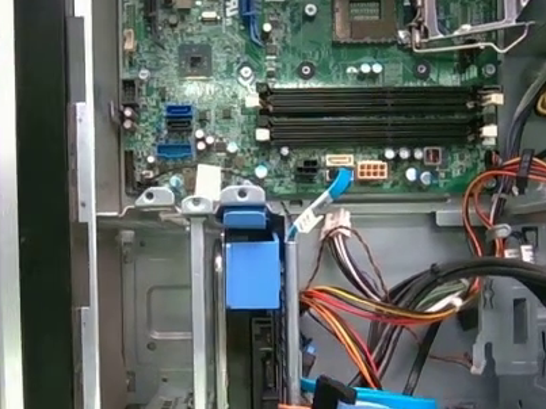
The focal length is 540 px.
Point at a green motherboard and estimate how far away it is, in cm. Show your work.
Pixel: (271, 68)
Endpoints: (122, 65), (496, 65)
Apparent span = 496 - 122 = 374 px
True span ~ 24.7 cm
Distance = focal length * true span / apparent span = 540 * 24.7 / 374 = 35.7 cm
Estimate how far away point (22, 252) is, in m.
0.20
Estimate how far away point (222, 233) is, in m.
0.22
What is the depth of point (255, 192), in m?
0.21
